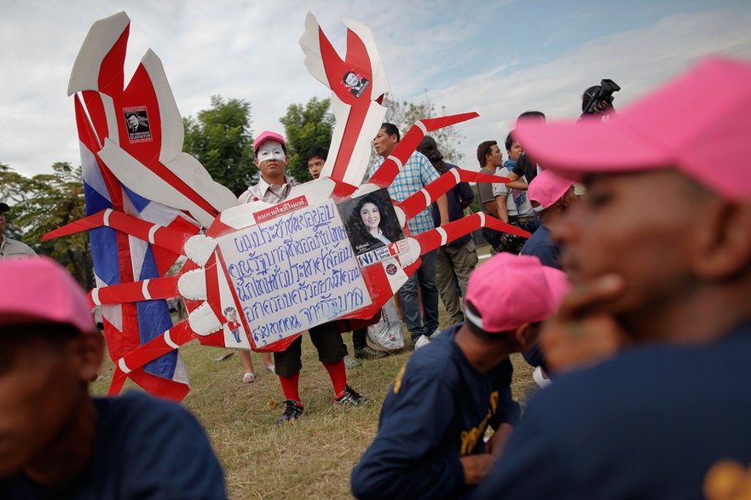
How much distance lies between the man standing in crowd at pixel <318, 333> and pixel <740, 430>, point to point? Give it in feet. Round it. 8
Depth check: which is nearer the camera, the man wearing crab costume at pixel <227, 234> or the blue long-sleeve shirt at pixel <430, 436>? blue long-sleeve shirt
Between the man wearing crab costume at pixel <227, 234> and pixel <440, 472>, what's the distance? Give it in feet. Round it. 6
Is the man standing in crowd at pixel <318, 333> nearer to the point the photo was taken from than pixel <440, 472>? no
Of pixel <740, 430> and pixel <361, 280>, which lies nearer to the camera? pixel <740, 430>
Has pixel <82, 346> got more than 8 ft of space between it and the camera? no
